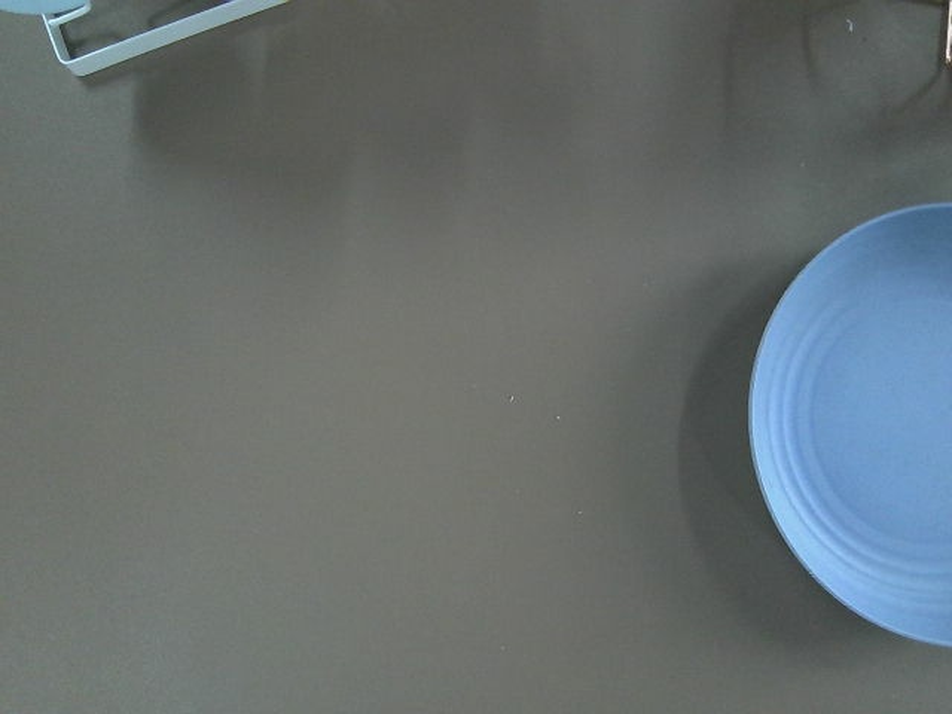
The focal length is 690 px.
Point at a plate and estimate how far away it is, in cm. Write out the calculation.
Location: (851, 386)
Endpoints: (850, 231), (850, 607)
Apparent size = 607 - 231 = 376 px
Real size ≈ 19.2 cm
Distance from the camera = focal length × real size / apparent size = 690 × 19.2 / 376 = 35.2 cm
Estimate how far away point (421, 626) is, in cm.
36.3
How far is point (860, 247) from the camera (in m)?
0.363
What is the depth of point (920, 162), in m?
0.389
